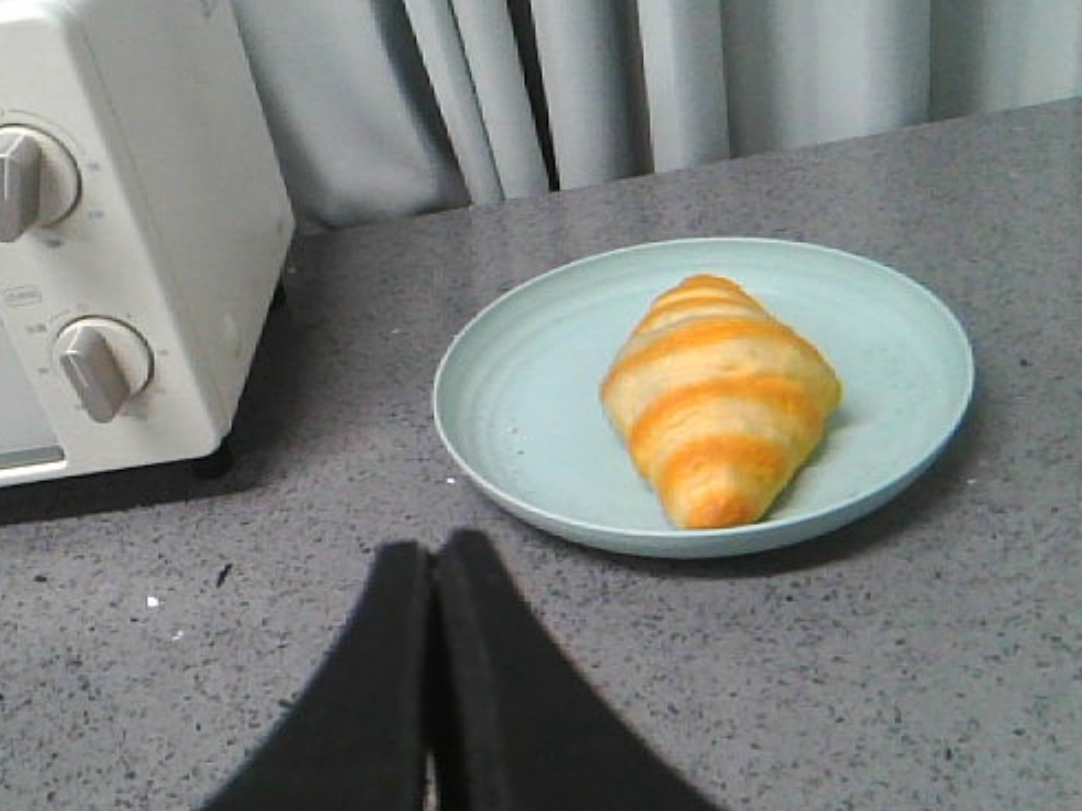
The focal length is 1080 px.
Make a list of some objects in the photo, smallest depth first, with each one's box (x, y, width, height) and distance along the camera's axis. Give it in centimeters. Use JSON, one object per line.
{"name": "orange croissant", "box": [602, 273, 240, 256], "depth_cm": 36.8}
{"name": "light blue plate", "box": [434, 238, 540, 320], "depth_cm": 44.8}

